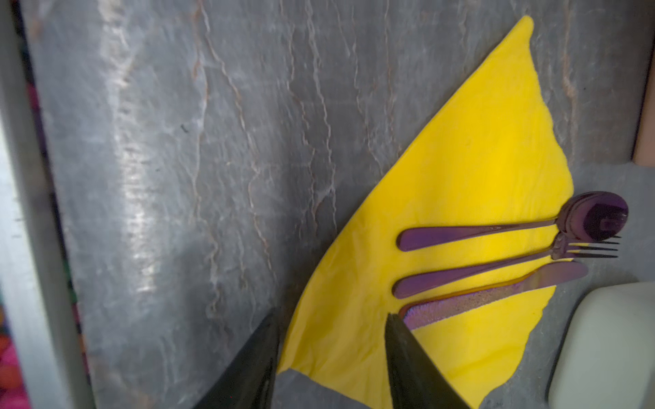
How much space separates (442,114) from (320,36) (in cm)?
6.9

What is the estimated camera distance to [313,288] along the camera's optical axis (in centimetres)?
10.8

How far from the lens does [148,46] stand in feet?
0.232

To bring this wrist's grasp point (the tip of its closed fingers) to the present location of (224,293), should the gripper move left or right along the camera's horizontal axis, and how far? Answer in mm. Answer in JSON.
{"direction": "left", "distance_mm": 42}

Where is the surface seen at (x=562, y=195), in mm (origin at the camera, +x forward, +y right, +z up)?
(178, 180, 1)

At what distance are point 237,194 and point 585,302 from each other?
33.3 cm

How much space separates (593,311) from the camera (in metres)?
0.218

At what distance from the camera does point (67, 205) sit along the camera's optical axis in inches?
2.76

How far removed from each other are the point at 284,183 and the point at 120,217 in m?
0.055

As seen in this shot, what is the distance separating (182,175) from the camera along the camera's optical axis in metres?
0.080

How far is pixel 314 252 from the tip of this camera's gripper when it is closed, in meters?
0.030

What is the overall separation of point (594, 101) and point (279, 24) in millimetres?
242

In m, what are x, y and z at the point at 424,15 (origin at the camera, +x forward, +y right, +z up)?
(0.107, 0.043, 0.079)

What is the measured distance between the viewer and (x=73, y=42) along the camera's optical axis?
0.212ft

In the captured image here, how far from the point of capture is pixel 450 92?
0.121 m

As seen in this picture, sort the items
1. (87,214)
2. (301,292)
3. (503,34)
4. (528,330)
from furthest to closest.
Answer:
(528,330) → (503,34) → (301,292) → (87,214)

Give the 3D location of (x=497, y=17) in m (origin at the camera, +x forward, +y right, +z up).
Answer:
(0.124, 0.090, 0.091)

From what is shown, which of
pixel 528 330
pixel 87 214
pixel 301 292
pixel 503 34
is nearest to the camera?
pixel 87 214

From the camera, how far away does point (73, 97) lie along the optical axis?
2.62 inches

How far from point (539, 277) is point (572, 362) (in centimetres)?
11.4

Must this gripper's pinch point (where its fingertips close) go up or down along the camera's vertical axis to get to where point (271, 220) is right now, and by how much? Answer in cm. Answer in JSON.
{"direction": "up", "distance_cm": 4.2}

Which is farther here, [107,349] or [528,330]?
[528,330]

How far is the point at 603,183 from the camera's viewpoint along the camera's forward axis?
208 mm

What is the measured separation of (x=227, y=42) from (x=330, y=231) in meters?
0.079

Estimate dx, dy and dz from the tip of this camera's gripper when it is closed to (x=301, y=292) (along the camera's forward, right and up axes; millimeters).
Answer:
(13, -13, 9)

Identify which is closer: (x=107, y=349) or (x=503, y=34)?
(x=107, y=349)
